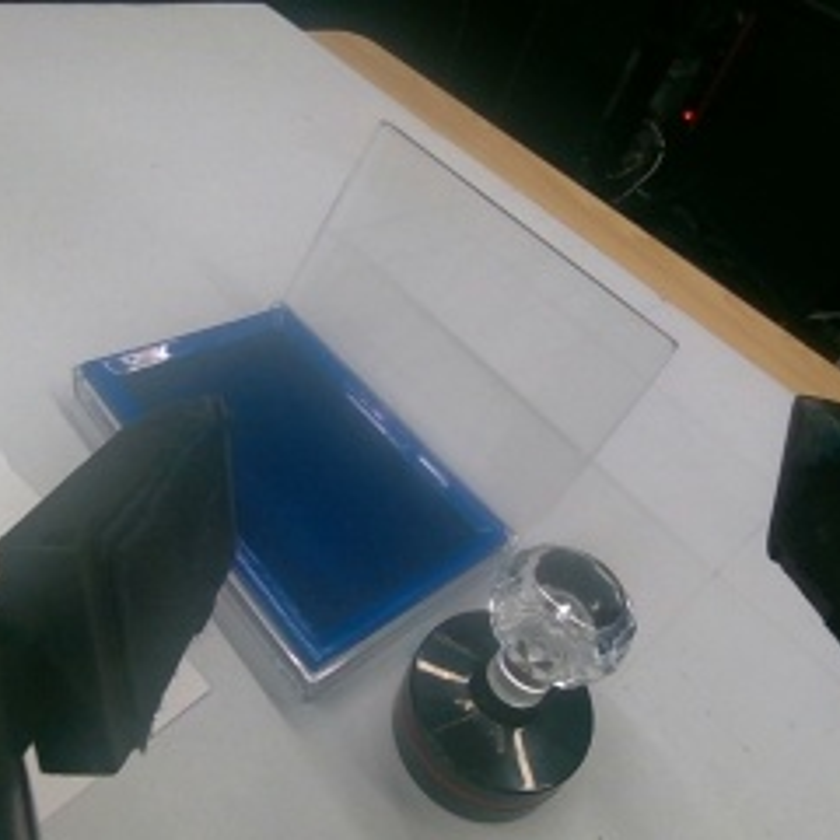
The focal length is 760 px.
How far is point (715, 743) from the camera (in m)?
0.238
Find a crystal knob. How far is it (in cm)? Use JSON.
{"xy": [561, 603], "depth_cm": 17.0}
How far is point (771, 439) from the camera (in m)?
0.367
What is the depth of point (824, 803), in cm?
23.5
